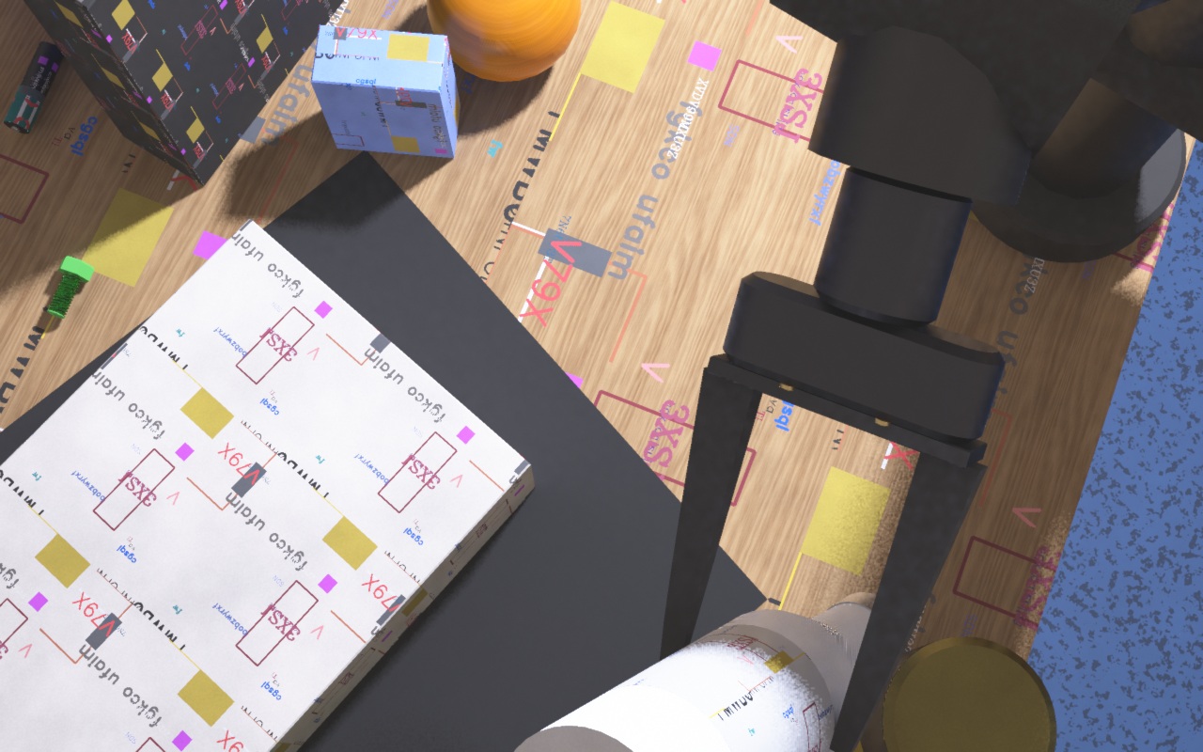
How far apart, point to point, are the battery @ <34, 87> and the spot at pixel <822, 58>? Give it in meters.
0.431
Depth reading at the bottle @ <729, 690>? Give it in meters.
0.457
From the camera, how far is the spot at pixel <1118, 210>? Give it in meters.
0.766
Given the spot at pixel <88, 407> and the spot at pixel <822, 58>, return the one closer to the camera.
spot at pixel <88, 407>
Figure out whether the battery @ <34, 87> or the spot at pixel <1187, 678> is nearer the camera.
battery @ <34, 87>
Straight-line distance, the box @ <387, 90> to the bottle @ <729, 690>? Give it in meters.
0.392
